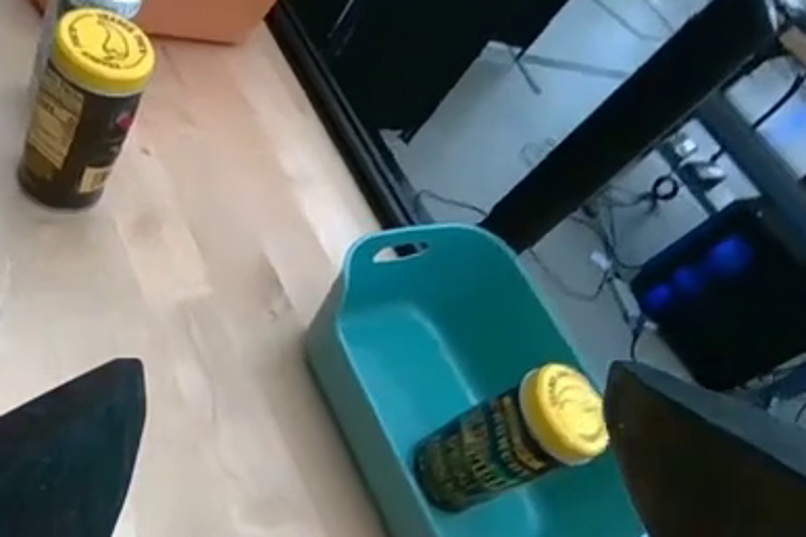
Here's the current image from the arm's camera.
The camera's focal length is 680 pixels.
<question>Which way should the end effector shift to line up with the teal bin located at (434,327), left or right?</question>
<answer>Relative to the gripper, the teal bin located at (434,327) is on the right.</answer>
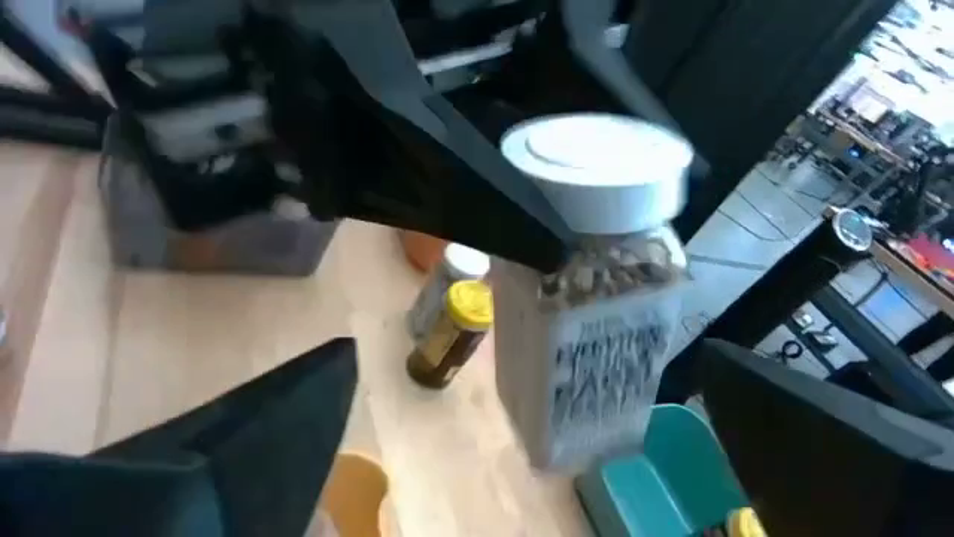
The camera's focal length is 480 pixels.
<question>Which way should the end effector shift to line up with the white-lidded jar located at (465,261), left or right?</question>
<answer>Relative to the gripper, the white-lidded jar located at (465,261) is on the left.</answer>
